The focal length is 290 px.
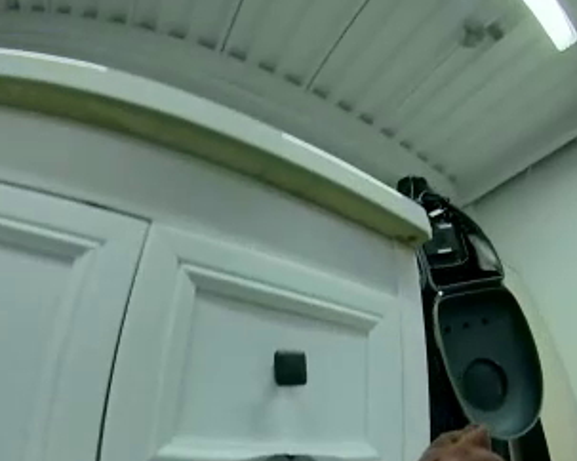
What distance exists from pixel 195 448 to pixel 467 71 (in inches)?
103.84

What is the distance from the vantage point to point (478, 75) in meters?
1.930

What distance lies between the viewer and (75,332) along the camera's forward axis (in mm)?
171

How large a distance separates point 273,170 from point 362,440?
30.5 cm

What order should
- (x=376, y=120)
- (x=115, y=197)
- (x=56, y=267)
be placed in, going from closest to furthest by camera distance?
1. (x=56, y=267)
2. (x=115, y=197)
3. (x=376, y=120)

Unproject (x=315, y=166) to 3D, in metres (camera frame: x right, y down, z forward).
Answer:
(0.030, -0.073, 0.335)

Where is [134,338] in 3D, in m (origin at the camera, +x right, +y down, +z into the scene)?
(-0.118, 0.076, 0.189)

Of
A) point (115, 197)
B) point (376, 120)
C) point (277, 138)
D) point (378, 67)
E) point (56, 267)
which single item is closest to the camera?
point (56, 267)

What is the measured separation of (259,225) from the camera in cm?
30.2

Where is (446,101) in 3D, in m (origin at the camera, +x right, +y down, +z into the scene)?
(1.228, -1.073, 2.156)

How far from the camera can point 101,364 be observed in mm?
168

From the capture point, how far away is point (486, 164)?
2514mm

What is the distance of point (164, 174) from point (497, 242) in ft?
9.278

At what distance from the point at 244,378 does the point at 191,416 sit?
0.055 m

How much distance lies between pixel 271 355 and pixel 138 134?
10.36 inches

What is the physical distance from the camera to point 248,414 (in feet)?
0.659

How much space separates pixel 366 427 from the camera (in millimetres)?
238

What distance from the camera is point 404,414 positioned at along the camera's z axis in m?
0.263

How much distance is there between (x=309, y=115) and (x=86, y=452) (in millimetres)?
2384

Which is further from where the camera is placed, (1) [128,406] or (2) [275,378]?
(2) [275,378]

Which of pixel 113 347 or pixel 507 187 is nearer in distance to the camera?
pixel 113 347

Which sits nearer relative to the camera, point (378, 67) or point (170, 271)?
point (170, 271)

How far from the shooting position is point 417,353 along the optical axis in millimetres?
318
